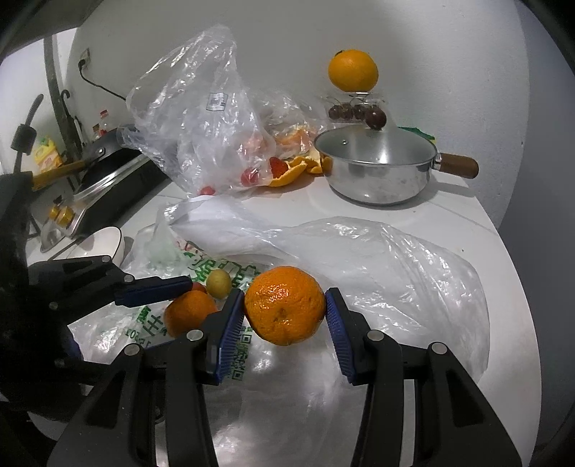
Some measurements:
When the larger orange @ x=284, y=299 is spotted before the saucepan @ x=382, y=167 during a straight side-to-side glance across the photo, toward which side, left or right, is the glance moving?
right
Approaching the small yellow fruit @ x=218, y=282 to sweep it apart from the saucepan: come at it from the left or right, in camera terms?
right
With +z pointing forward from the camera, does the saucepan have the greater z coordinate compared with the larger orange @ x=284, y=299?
yes
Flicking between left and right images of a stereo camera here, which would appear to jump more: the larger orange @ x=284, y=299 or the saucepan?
the larger orange
